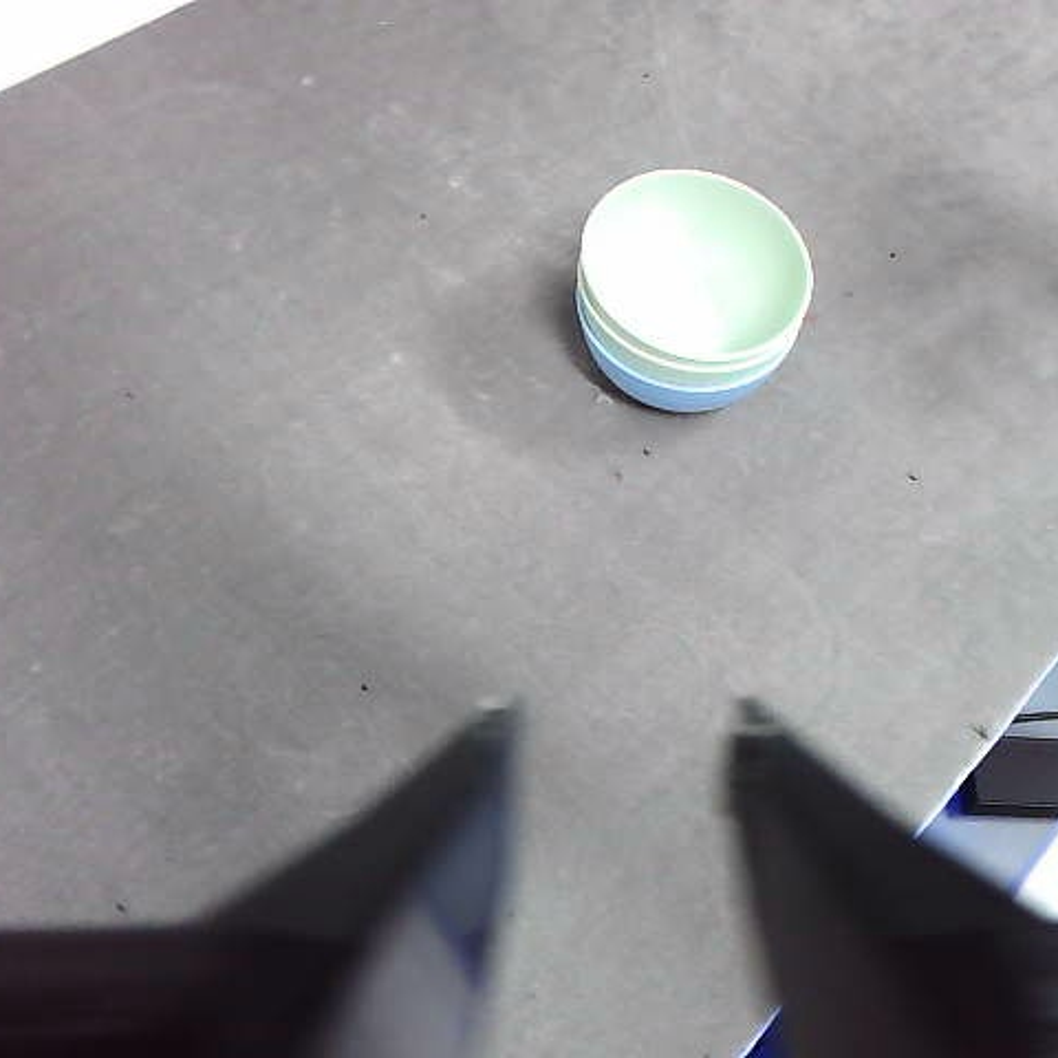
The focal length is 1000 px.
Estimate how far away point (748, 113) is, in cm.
79.3
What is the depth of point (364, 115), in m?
0.755
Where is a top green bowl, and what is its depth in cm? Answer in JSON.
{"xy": [697, 265], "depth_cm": 64.7}
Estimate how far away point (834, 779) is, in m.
0.108
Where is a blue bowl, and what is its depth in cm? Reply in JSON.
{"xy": [662, 395], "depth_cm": 61.2}
